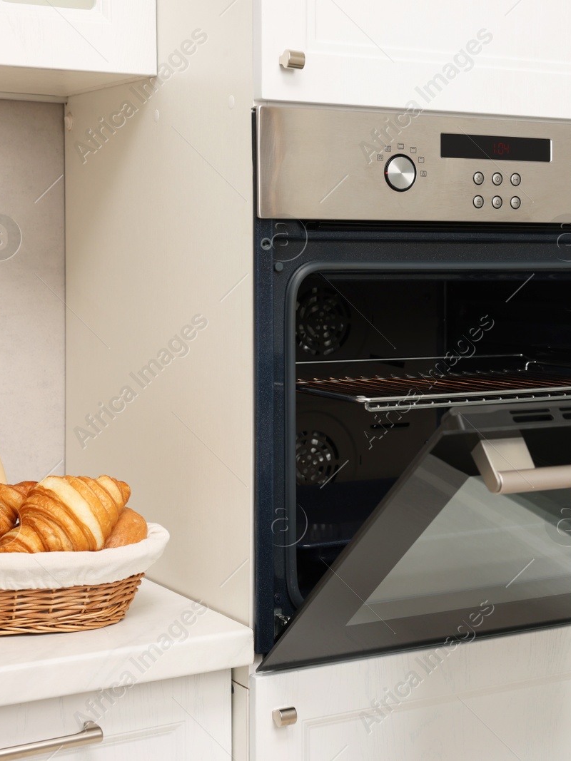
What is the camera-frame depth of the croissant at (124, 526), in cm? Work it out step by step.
Opposite edges: (129, 507), (107, 548)
Actual size across the view ~ 5.0 cm
Apparent size = sqrt((129 - 107)**2 + (548 - 507)**2) = 47 px
Focal length ~ 1090 px
Depth = focal length * actual size / apparent size = 1090 * 5.0 / 47 = 116.0 cm
